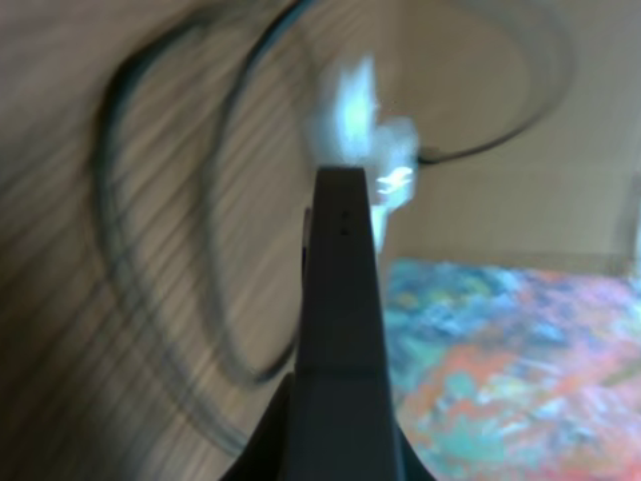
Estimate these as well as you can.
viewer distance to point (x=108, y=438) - 4.8 inches
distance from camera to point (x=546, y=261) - 34.2 inches
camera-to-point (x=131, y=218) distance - 4.9 inches
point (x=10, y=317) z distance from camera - 3.6 inches
